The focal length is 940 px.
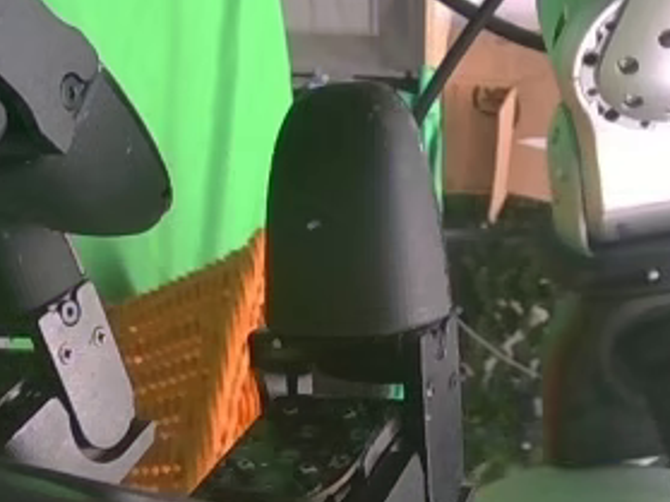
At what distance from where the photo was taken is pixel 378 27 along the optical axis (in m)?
2.410

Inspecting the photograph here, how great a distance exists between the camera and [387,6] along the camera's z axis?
2379 mm

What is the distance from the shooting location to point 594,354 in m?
0.319

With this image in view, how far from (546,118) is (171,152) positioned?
2201 millimetres

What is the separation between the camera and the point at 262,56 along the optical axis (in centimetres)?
73.9

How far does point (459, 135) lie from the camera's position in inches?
99.89

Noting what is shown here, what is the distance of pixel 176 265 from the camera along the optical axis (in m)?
0.579

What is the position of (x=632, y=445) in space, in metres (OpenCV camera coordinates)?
(0.105, 0.069, 0.325)

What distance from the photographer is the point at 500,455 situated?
439.4 centimetres

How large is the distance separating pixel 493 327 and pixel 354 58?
8.013ft

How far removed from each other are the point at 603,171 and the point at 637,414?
0.295ft

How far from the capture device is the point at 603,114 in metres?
0.284

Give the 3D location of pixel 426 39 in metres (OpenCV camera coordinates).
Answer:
(0.213, -0.488, 2.229)

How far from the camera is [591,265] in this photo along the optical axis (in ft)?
1.010

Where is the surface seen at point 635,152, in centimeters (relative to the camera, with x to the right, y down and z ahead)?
(9.1, -2.9, 28.7)
